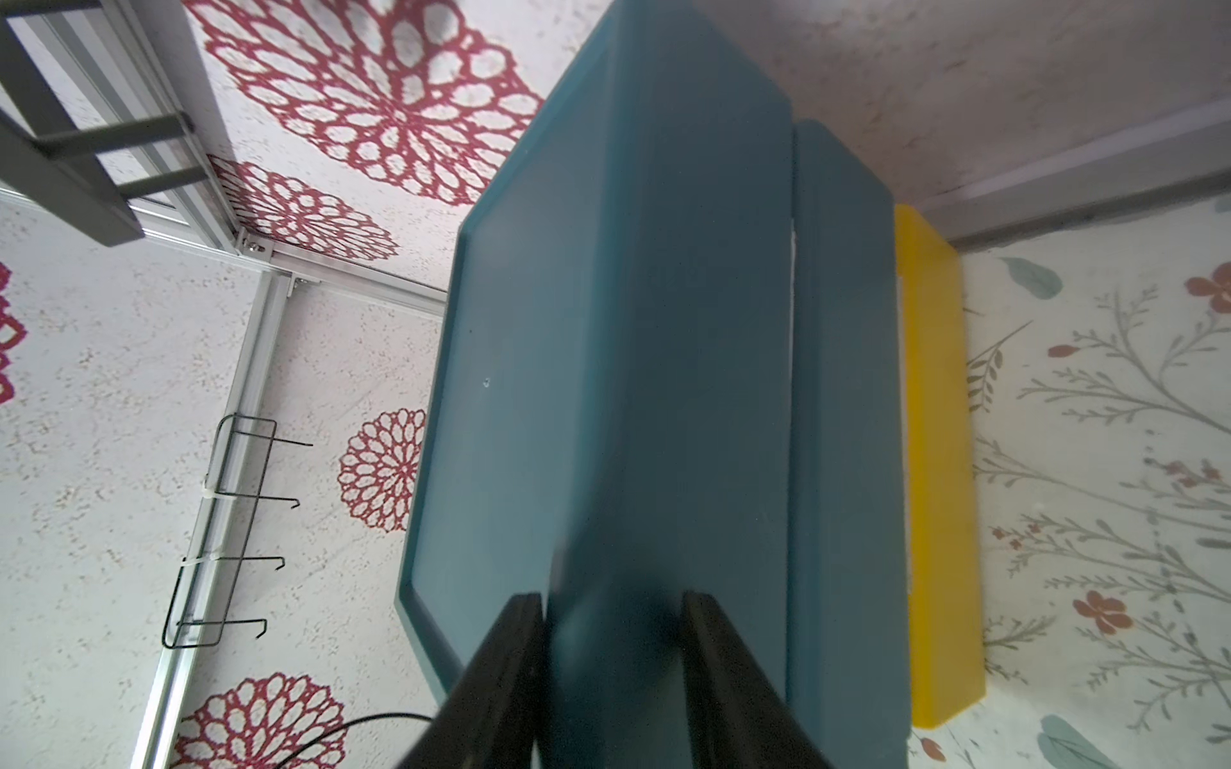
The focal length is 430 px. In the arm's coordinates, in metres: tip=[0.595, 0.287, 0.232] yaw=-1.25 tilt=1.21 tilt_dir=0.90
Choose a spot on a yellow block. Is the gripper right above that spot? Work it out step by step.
Yellow block: pixel (946, 612)
Spot straight below the gripper: (613, 622)
Gap right in the picture ≈ 0.005 m
Gap up in the picture ≈ -0.001 m
Picture right, in the arm's axes = (cos(yaw), sin(yaw)) = (cos(-1.25), sin(-1.25)) = (0.315, -0.949)
Picture up, in the arm's axes = (-sin(yaw), cos(yaw)) = (0.949, 0.315)
Move = gap right × picture right + gap up × picture up = 0.005 × (0.315, -0.949) + (-0.001) × (0.949, 0.315) = (0.001, -0.005) m
Target = tip + move = (0.595, 0.287) + (0.001, -0.005) = (0.596, 0.282) m
Length of the move = √(0.001² + (-0.005)²) = 0.005 m
Lined up (within 0.02 m)? 0.005 < 0.02, so yes
